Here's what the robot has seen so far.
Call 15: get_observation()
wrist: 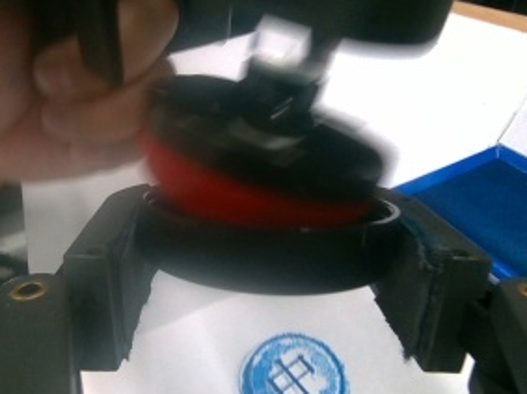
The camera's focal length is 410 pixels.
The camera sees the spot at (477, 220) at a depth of 21.4 cm.
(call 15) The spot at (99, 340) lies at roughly 7.0 cm from the camera.
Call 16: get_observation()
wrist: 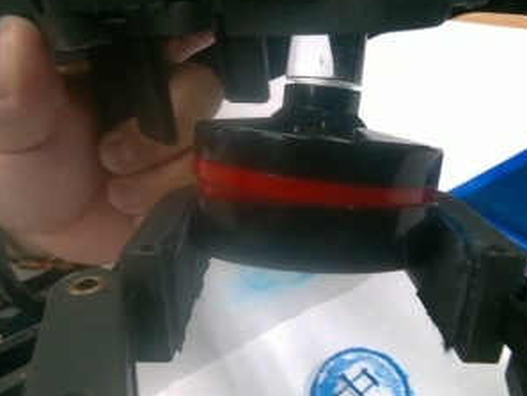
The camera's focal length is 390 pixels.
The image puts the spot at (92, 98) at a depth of 13.1 cm.
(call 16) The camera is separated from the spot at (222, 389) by 17.6 cm.
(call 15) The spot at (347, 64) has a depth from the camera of 40.8 cm.
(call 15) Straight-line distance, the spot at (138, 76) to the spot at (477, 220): 17.7 cm.
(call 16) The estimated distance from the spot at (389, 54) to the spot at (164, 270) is 47.3 cm.
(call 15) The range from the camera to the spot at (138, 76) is 13.1 cm.
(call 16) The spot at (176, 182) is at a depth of 13.5 cm.
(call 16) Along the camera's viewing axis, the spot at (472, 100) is 32.9 cm out.
